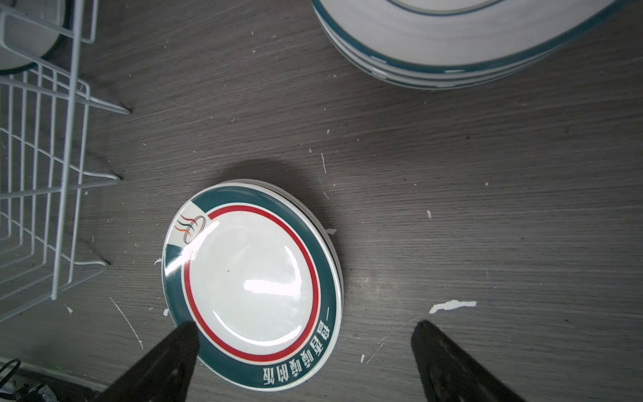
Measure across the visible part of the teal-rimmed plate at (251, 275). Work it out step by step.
Real span ≈ 17.4 cm
Edge pixels: (192, 197), (313, 374)
Span in the image = √((313 - 192)² + (374 - 197)²) = 214 px
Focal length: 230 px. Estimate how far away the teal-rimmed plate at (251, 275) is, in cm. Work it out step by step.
Depth = focal length × real span / span in the image = 230 × 17.4 / 214 = 18.7 cm
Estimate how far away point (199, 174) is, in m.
0.233
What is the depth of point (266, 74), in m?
0.199
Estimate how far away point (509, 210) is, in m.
0.160
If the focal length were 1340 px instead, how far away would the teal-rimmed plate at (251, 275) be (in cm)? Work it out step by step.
Depth = focal length × real span / span in the image = 1340 × 17.4 / 214 = 109.0 cm
